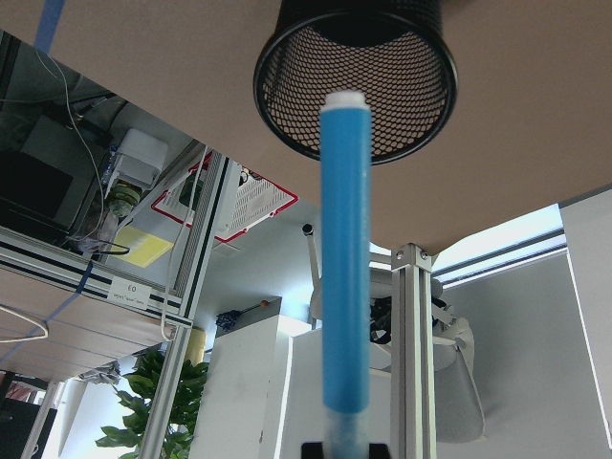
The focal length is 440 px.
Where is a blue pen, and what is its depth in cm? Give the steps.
Location: (344, 258)
Endpoints: (322, 274), (369, 274)
Size in pixels = 369 - 322 = 47 px
Actual size ≈ 1.2 cm
Depth = focal length × actual size / size in pixels = 440 × 1.2 / 47 = 11.2 cm
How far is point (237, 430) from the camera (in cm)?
278.6
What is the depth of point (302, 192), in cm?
42.3
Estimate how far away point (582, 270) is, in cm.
144.9
